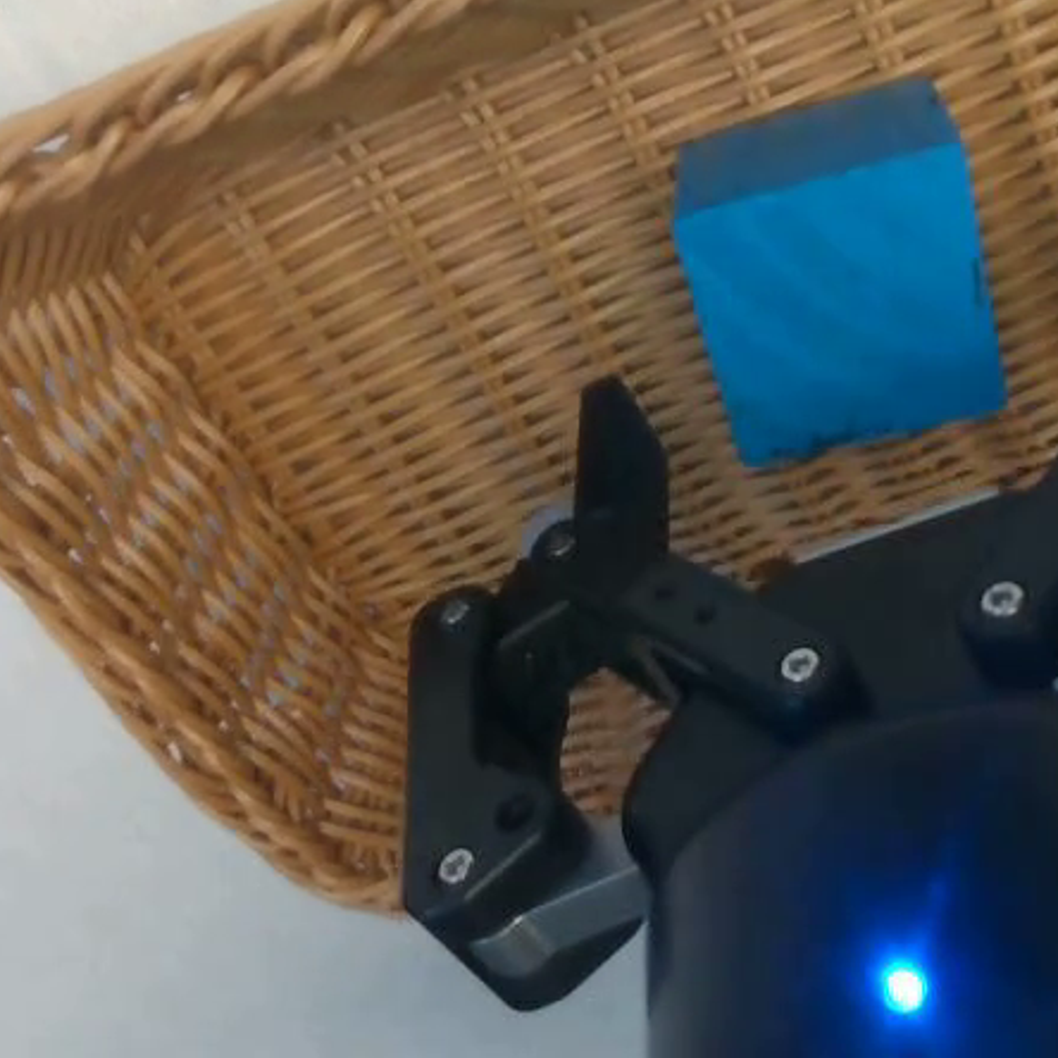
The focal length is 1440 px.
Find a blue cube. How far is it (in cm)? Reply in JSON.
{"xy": [842, 265], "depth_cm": 24.8}
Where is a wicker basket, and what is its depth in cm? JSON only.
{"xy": [218, 391], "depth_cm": 32.1}
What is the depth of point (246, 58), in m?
0.236
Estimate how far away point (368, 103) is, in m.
0.276
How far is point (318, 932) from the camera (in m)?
0.424
